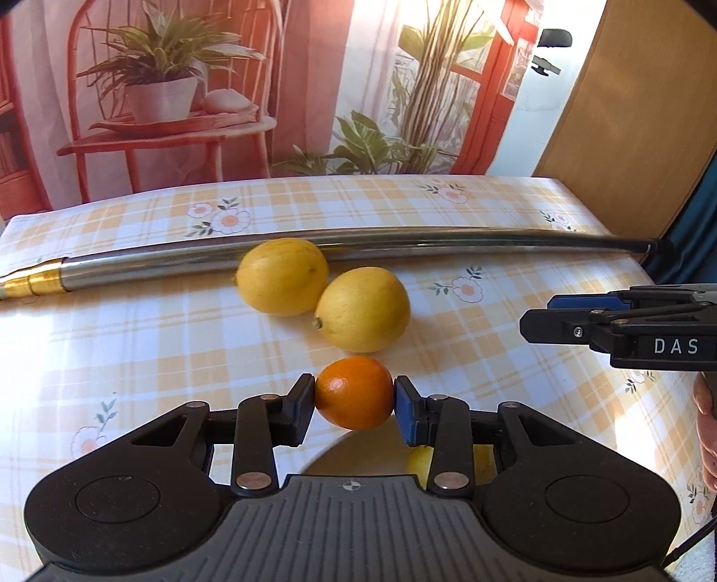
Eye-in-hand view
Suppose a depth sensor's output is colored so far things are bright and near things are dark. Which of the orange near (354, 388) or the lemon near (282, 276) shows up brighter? the lemon
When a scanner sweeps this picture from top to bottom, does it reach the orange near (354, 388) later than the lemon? yes
